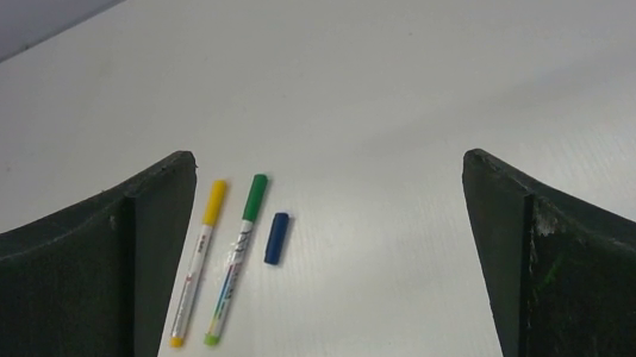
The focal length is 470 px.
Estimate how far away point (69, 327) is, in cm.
7.9
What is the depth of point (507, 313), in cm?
11.2
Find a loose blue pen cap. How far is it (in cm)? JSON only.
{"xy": [278, 238], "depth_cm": 38.0}
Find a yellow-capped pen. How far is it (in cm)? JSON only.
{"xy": [195, 265], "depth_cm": 39.9}
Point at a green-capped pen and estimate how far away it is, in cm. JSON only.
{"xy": [235, 261], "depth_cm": 38.6}
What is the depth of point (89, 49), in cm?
63.8
